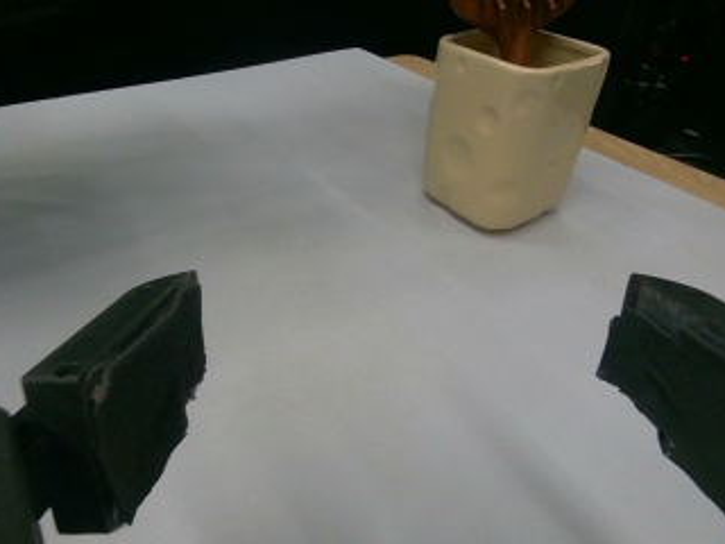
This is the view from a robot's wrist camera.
1. At what distance from the camera does the spot at pixel 227,361 appear? No need to be exact.
~242 mm
2. At what distance from the camera does the spot at pixel 352,171 appear? No need to be exact.
~398 mm
3. Does the camera see the spot at pixel 248,94 at a greater distance than the spot at pixel 592,495? Return a boolean.
true
